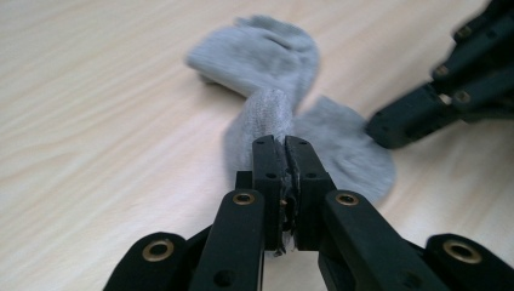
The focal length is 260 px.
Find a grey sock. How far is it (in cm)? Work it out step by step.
Pixel: (256, 55)
Endpoints: (206, 39), (314, 75)
Span in the image = sqrt((314 - 206)^2 + (75 - 39)^2) = 114 px
Actual span: about 8.1 cm
Depth = focal length * actual span / span in the image = 260 * 8.1 / 114 = 18.5 cm
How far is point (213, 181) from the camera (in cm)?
15.7
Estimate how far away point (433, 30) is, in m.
0.23
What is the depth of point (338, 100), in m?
0.19
